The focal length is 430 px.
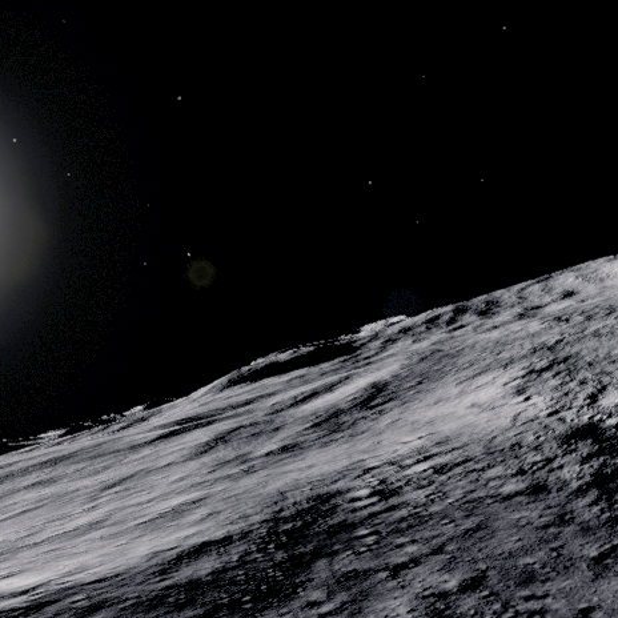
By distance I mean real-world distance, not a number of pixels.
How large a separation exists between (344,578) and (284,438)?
28255mm

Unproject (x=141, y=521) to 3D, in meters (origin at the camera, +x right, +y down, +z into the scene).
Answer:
(-8.91, 11.28, 22.67)

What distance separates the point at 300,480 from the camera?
80.1 feet

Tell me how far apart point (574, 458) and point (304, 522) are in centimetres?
1143

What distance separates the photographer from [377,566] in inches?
524

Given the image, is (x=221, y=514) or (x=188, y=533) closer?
(x=188, y=533)

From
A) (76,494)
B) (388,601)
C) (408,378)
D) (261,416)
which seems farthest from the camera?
(261,416)

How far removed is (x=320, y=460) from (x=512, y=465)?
12.4 m

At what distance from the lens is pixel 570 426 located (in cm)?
2235

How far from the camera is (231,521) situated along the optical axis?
19730 millimetres

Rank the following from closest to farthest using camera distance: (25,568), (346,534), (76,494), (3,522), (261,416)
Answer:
1. (346,534)
2. (25,568)
3. (3,522)
4. (76,494)
5. (261,416)

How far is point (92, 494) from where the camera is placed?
35222 mm

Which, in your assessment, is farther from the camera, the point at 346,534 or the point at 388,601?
the point at 346,534

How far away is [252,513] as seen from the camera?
20.3 meters

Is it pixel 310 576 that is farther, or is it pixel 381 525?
pixel 381 525

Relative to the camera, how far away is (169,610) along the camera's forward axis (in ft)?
40.9

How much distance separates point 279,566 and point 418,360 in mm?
55060

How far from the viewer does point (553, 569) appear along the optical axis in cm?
1159

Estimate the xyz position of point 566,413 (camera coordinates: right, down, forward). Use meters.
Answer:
(14.09, 5.78, 24.54)

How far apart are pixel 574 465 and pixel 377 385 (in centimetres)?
3772

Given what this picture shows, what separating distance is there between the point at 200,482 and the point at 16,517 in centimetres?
1710

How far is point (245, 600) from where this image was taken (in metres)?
12.6

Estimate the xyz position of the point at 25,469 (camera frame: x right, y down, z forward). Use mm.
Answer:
(-45323, 25771, 67012)
